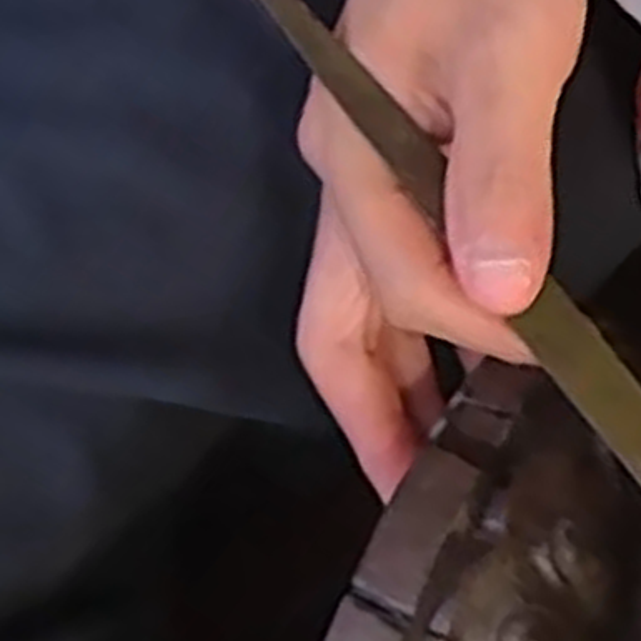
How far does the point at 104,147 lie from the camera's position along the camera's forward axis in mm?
310

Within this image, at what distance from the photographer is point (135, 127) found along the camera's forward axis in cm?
31.3

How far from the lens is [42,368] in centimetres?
30.0

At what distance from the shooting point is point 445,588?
269 millimetres

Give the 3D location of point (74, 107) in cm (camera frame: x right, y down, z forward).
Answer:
(-6.0, -5.2, 30.9)

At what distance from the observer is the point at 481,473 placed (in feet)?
0.918

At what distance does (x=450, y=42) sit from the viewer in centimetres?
26.1

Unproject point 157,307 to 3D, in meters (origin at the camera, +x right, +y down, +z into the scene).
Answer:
(-0.041, -0.003, 0.315)

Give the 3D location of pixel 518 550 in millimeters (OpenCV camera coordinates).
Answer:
(44, 51, 279)

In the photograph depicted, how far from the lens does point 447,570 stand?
0.270 metres

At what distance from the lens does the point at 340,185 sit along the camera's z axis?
271 millimetres

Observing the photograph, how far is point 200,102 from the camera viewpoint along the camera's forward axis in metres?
0.319
